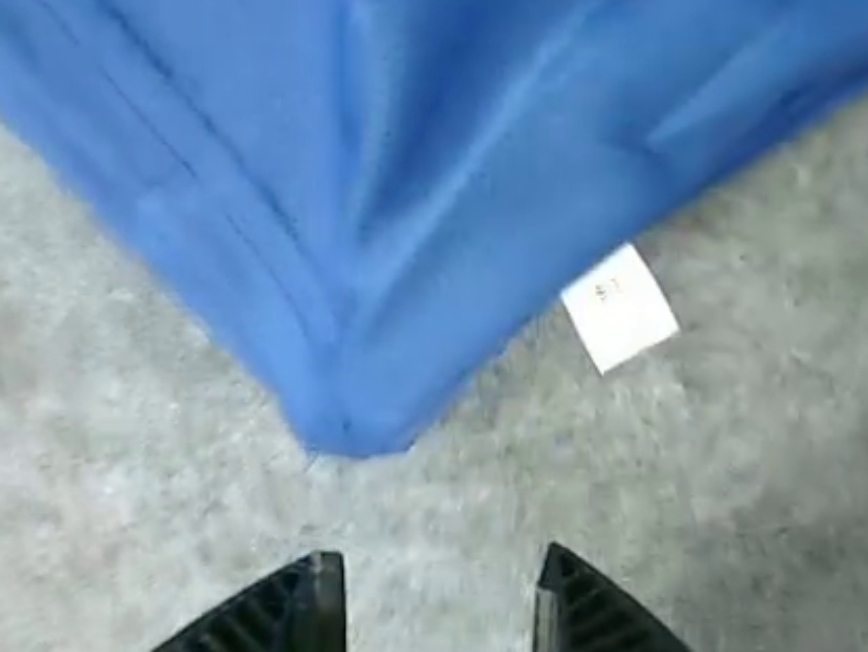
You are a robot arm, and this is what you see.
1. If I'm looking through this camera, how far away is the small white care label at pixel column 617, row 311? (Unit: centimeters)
It's roughly 18.2 centimeters from the lens.
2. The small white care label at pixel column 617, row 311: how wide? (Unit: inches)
Something like 0.7 inches.
